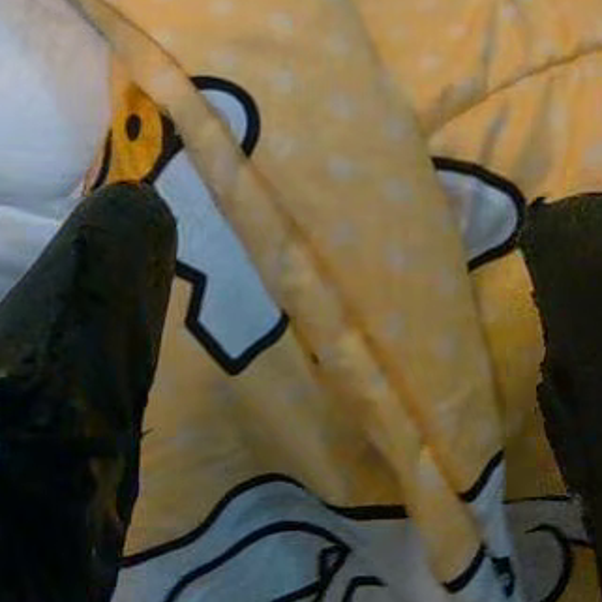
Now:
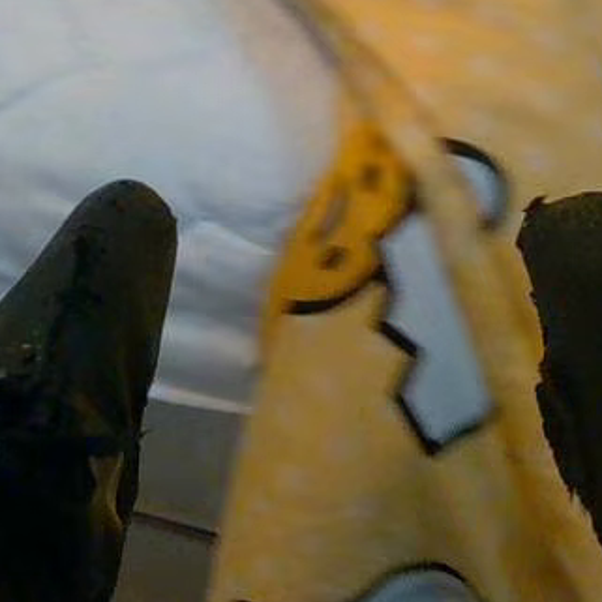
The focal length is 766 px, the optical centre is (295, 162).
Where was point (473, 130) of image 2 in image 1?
[219, 65]
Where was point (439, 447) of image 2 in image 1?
[242, 363]
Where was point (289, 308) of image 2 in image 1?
hidden
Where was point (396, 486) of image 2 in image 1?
[208, 407]
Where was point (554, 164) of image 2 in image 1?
[298, 82]
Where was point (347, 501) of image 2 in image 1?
[167, 433]
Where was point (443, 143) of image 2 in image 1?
[193, 81]
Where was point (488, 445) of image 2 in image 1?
[287, 351]
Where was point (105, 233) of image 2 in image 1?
on the gripper
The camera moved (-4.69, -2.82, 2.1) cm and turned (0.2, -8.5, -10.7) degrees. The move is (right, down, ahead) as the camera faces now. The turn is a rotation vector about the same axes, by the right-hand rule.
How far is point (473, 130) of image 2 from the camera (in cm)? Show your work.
Match in image 1: (219, 65)
Lens distortion: small
Corrected for the turn = (219, 65) rotated by (-0.2, 8.5, 10.7) degrees = (351, 66)
Disparity in x = 351 - 473 = -122 px
Pixels from centre = 351 - 295 = 56 px
Depth = (focal length * move right - pixels from centre * move ahead) / disparity = (766 * (-4.69) - 56 * 2.1) / (-122) = (-3592.54 - 117.6) / (-122) = -3710.14 / (-122) = 30.4 cm
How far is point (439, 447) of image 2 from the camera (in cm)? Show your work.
Match in image 1: (242, 363)
Lens distortion: small
Corrected for the turn = (242, 363) rotated by (-0.2, 8.5, 10.7) degrees = (319, 363)
Disparity in x = 319 - 439 = -120 px
Pixels from centre = 319 - 295 = 24 px
Depth = (focal length * move right - pixels from centre * move ahead) / disparity = (766 * (-4.69) - 24 * 2.1) / (-120) = (-3592.54 - 50.4) / (-120) = -3642.94 / (-120) = 30.4 cm
